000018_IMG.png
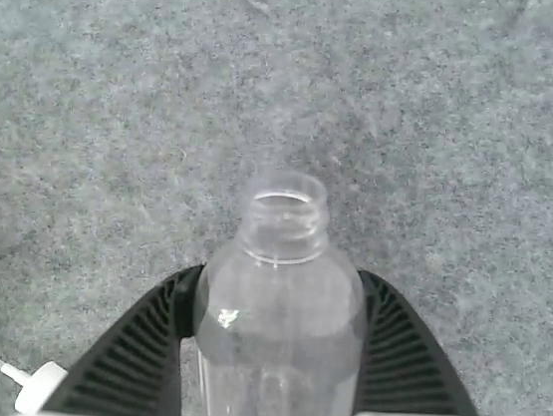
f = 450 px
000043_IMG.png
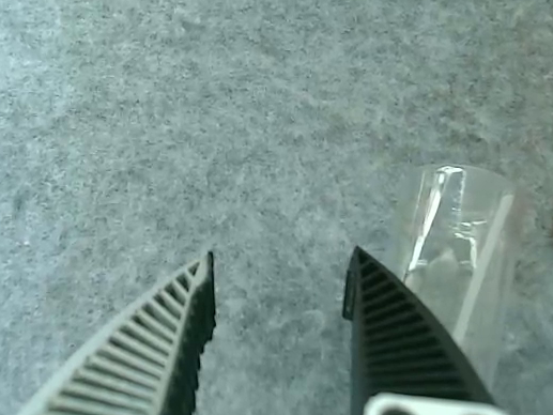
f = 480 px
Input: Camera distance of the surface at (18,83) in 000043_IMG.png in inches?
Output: 8.0 in.
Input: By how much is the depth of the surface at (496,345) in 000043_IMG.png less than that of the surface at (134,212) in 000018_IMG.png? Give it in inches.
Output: 2.7 in.
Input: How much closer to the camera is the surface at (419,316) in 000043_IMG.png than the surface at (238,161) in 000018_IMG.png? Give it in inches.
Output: 5.5 in.
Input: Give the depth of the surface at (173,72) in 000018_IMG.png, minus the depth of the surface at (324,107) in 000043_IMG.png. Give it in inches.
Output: 2.2 in.
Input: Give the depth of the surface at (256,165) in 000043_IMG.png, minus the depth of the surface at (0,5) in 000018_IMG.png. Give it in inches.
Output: -3.0 in.
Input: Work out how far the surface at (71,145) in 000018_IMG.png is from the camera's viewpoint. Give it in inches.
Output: 9.7 in.
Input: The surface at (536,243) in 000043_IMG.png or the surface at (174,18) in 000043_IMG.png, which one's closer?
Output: The surface at (536,243) in 000043_IMG.png.
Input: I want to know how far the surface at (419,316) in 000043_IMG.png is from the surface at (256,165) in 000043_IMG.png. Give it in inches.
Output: 4.1 in.
